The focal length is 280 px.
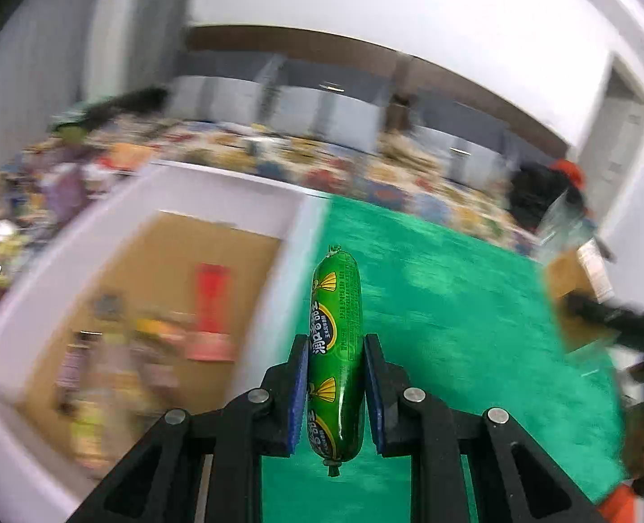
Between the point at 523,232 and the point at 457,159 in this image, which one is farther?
the point at 457,159

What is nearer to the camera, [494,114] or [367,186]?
[367,186]

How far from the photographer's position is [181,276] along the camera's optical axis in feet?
1.241

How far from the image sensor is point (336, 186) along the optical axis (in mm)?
902

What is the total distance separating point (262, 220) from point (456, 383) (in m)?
0.407

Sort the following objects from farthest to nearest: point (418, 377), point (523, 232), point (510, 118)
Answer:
point (510, 118), point (523, 232), point (418, 377)

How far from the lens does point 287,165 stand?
0.950 meters

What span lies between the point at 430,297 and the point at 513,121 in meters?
1.499

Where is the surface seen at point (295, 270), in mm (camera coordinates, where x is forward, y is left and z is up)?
(299, 28, -10)

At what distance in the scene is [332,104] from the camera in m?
1.161

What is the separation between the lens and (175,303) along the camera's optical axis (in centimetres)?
33.9

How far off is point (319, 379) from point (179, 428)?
0.056 m

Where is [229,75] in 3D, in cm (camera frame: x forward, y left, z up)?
(112.9, 48.3, 95.3)

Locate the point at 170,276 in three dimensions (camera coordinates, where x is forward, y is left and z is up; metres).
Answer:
(0.372, 0.229, -0.020)

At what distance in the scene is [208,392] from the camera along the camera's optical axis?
0.860 feet

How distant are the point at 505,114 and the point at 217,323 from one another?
69.17 inches

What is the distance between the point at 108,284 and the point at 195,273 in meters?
0.146

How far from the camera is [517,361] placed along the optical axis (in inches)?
15.17

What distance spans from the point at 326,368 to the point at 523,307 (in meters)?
0.624

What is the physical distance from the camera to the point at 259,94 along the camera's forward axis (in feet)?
3.924

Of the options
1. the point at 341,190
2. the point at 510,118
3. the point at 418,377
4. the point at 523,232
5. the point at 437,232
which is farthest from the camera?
the point at 510,118

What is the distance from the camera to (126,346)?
0.267 meters
